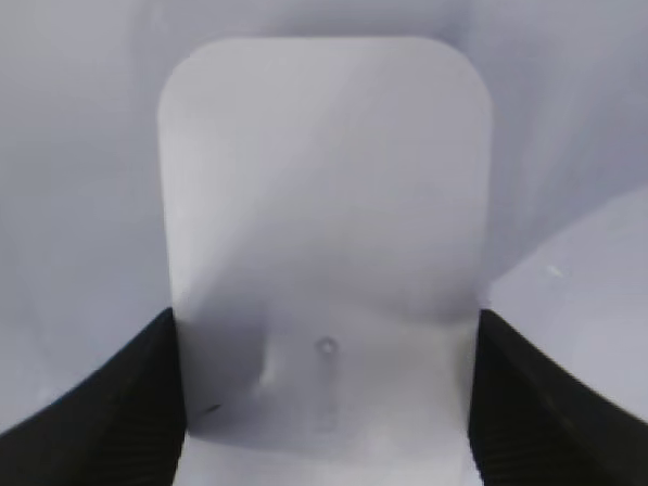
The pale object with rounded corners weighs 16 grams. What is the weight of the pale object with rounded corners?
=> It weighs 16 grams.
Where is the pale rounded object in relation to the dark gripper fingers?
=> The lower part of the pale object is between the two dark fingers.
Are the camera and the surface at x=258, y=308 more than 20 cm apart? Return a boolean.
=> False
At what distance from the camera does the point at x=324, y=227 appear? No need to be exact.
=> The point at x=324, y=227 is at a depth of 10 cm.
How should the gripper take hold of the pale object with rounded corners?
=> Close the fingers gently and evenly on its left and right sides, since it isn't clear how firm it is.
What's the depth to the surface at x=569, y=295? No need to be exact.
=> The camera sees the surface at x=569, y=295 at a depth of 17 cm.
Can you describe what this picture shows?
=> A blurry close-up shows a plain, pale grey-white object with rounded upper corners between two dark gripper fingers, against a pale background.
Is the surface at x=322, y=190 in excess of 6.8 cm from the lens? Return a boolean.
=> True
